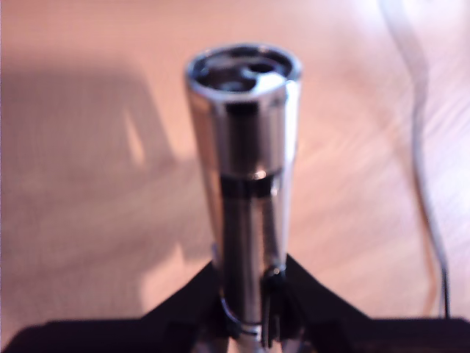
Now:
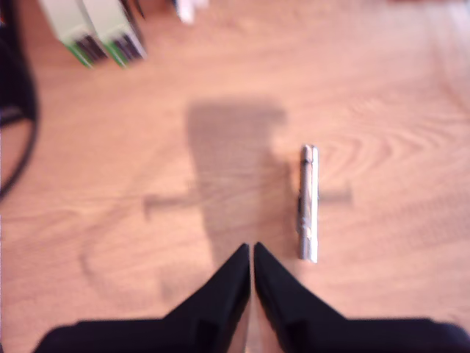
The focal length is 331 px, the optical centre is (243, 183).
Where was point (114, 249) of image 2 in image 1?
out of view
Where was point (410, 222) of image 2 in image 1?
[313, 237]
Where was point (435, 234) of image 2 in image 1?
[339, 249]
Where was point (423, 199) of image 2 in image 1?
[326, 207]
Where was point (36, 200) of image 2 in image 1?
out of view
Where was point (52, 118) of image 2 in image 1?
out of view
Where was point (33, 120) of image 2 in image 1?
out of view
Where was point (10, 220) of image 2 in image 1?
out of view
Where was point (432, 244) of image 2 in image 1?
[335, 262]
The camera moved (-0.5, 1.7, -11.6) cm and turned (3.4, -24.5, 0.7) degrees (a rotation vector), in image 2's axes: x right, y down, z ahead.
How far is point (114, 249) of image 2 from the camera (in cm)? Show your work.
Same point in image 1: out of view, so can't triangulate
Depth: about 33.4 cm
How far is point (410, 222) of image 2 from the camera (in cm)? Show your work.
Same point in image 1: (313, 237)
Lens distortion: small
Without the rotation = (313, 237) rotated by (-3.4, 24.5, -0.7) degrees = (491, 270)
Shift in x = 491 - 410 = 81 px
Pixels from centre = 491 - 243 = 248 px
Depth = (focal length * move right - pixels from centre * move ahead) / shift = (331 * (-0.5) - 248 * (-11.6)) / 81 = (-165.5 - (-2876.8)) / 81 = 2711.3 / 81 = 33.5 cm
